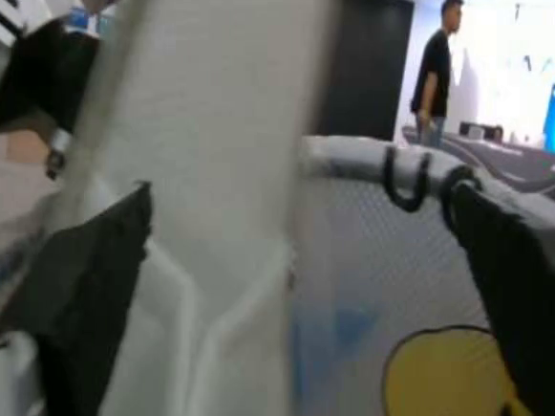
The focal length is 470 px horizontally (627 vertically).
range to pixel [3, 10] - 0.149 m
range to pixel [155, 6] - 0.157 m
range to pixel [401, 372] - 0.242 m
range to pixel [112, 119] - 0.151 m
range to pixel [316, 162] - 0.233 m
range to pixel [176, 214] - 0.163 m
